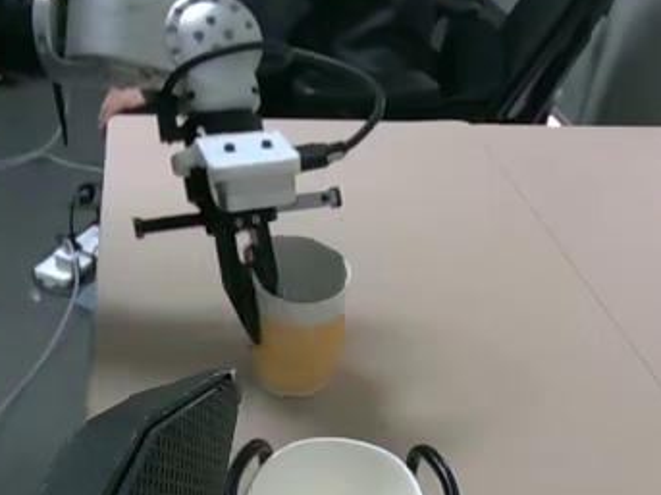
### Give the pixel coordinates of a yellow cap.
I can't see the yellow cap here.

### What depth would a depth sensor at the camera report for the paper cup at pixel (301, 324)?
18.2 inches

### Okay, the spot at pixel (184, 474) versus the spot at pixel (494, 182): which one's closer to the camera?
The spot at pixel (184, 474)

